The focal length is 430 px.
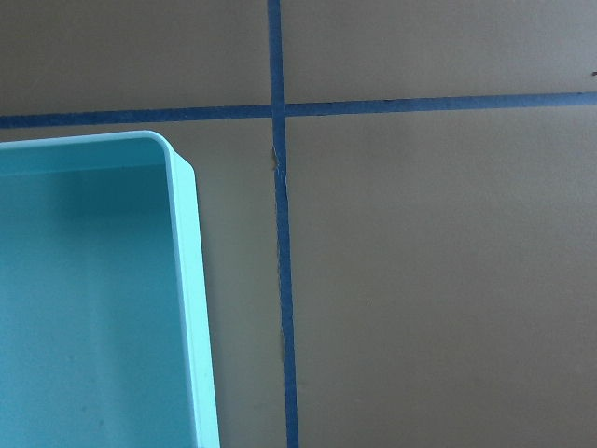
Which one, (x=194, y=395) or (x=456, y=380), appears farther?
(x=456, y=380)

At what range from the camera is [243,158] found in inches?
13.84

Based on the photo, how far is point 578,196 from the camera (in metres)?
0.361

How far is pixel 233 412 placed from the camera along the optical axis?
1.200 feet

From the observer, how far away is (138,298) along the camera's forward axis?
35.3 centimetres

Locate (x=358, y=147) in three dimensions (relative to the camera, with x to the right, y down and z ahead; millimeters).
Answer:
(48, -61, 354)

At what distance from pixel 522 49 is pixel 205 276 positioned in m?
0.320

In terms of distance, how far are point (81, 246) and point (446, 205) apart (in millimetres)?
301

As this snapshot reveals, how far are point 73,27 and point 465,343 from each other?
41.2 centimetres

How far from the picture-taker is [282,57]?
347 millimetres

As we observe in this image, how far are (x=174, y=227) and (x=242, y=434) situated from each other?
0.700 feet

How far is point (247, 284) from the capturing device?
1.178ft

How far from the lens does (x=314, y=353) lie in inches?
14.36

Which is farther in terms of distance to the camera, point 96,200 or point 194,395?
point 96,200

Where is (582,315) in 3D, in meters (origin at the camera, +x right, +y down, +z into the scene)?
(0.243, 0.080, 0.369)

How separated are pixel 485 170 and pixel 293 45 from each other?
7.39 inches

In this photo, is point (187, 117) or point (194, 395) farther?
point (187, 117)

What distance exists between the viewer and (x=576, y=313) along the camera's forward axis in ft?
1.209

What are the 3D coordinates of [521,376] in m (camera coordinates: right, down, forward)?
(0.191, 0.133, 0.371)

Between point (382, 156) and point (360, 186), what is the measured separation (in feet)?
0.100

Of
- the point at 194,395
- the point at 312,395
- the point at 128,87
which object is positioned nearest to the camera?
the point at 194,395

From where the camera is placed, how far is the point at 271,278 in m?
0.359

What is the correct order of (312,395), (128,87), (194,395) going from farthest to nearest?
(312,395), (128,87), (194,395)
